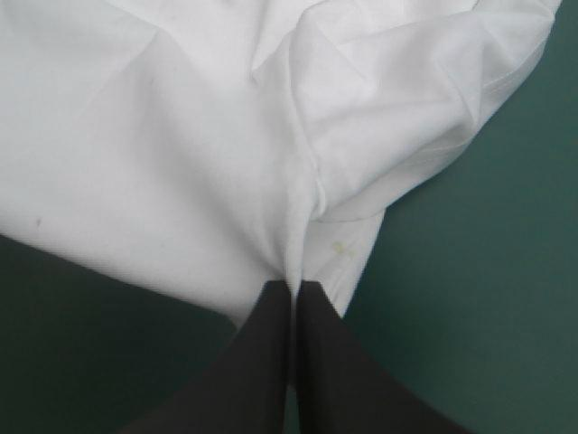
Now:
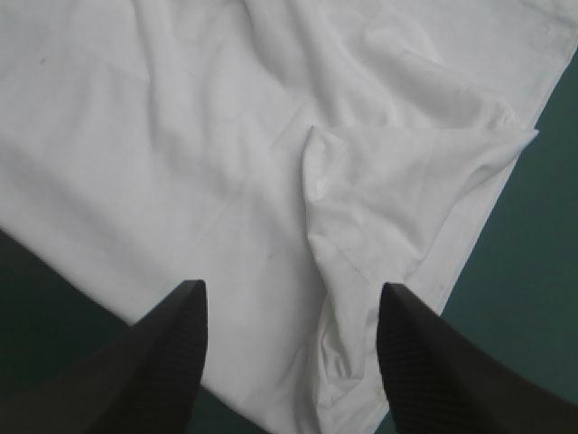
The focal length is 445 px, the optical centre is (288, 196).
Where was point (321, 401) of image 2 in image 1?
out of view
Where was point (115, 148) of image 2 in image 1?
out of view
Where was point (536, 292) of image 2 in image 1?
out of view
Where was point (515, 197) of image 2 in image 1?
[368, 323]
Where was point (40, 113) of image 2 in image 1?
out of view
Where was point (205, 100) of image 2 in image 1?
out of view
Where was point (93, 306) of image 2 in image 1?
out of view
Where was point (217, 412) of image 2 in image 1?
out of view
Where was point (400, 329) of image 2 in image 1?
on the gripper
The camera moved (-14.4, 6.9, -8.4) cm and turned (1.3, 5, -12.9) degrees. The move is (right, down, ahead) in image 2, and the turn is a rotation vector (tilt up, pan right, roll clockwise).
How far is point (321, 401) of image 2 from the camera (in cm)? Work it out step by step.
In image 1: out of view, so can't triangulate
Depth by eye: about 27.4 cm
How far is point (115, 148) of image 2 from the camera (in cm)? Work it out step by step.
In image 1: out of view, so can't triangulate
Depth by eye: about 30.4 cm
